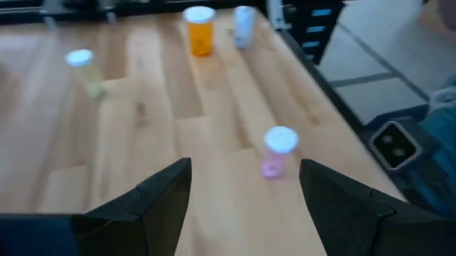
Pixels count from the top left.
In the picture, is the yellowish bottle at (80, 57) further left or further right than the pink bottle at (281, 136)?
left

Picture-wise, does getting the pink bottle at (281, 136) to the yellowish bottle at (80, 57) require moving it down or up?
up

